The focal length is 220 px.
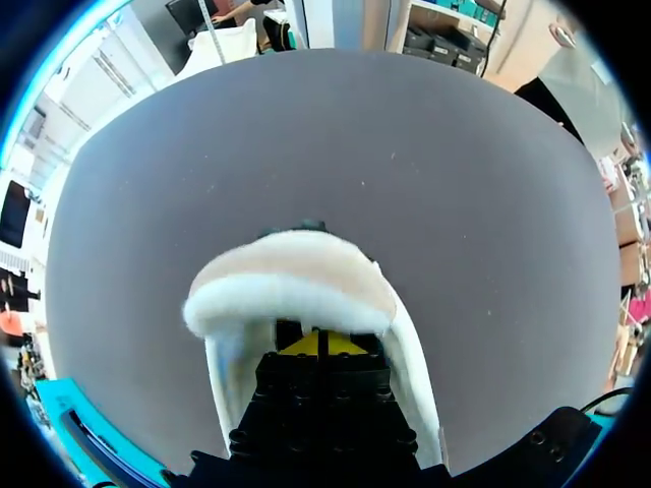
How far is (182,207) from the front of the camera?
0.18 m

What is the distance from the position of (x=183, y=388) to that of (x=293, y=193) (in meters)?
0.21

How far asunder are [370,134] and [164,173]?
0.760ft

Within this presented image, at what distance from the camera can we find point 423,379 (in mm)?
64

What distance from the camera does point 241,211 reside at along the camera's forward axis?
17.0cm

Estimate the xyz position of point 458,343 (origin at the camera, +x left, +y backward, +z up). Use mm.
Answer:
(-108, -137, -76)

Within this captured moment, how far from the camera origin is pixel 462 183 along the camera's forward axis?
6.47 inches

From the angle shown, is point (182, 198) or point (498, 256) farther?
point (182, 198)

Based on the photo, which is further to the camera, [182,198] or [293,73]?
[293,73]

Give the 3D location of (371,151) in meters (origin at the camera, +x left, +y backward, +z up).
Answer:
(-0.043, -0.175, 0.087)

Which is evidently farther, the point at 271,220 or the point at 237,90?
the point at 237,90

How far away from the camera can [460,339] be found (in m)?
0.14

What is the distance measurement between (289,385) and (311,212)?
0.13 meters

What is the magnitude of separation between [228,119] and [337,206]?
17.1cm

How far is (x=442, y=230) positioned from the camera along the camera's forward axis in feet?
0.51

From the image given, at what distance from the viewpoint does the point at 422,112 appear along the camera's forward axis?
0.18m

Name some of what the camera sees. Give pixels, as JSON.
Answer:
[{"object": "padded heel collar", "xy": [290, 291]}]

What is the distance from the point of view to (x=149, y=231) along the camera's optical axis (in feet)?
0.57
